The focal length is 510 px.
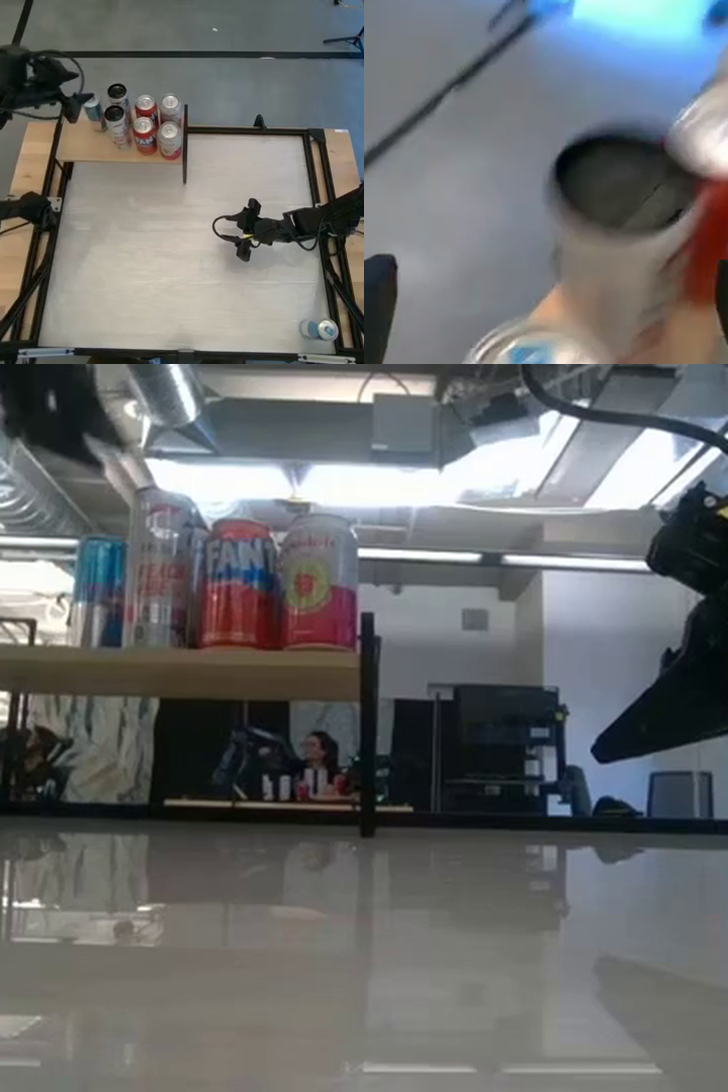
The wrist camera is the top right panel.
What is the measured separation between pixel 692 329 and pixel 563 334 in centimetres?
16.2

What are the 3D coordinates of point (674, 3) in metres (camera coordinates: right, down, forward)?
(0.544, -0.760, 2.273)

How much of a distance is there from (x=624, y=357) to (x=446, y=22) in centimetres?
236.4

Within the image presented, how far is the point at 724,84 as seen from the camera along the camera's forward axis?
267mm

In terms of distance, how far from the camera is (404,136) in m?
1.917

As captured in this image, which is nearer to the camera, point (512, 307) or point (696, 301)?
point (696, 301)

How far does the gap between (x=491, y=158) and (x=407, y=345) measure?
0.704 m

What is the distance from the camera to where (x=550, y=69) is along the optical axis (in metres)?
2.077

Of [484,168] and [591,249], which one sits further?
[484,168]

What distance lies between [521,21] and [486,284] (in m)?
1.334

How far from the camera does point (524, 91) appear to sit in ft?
6.582

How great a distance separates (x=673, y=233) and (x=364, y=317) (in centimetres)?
12.0

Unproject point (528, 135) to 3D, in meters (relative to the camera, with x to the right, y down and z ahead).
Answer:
(-0.070, -0.166, 1.844)

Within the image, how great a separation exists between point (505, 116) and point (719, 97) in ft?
5.565

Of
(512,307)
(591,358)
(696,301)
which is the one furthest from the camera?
(512,307)

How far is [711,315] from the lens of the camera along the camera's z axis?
32.2 cm

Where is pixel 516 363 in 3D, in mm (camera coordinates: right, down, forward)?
(-10, 62, 174)

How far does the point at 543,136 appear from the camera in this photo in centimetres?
182.8

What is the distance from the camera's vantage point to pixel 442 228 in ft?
5.287

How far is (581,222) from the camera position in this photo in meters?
0.184

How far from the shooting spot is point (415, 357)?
1.338m

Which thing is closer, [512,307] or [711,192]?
[711,192]

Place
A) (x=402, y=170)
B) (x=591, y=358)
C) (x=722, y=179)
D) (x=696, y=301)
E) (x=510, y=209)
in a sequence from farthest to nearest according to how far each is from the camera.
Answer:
(x=402, y=170)
(x=510, y=209)
(x=696, y=301)
(x=722, y=179)
(x=591, y=358)
